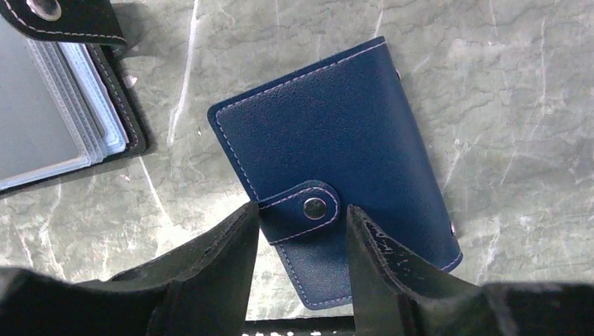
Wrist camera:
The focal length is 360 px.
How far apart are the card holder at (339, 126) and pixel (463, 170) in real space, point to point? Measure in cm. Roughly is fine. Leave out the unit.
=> 7
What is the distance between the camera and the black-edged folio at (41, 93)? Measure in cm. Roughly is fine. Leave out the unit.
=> 15
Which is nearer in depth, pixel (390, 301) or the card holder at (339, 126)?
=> pixel (390, 301)
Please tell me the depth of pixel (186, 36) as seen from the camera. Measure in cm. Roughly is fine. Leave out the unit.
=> 15
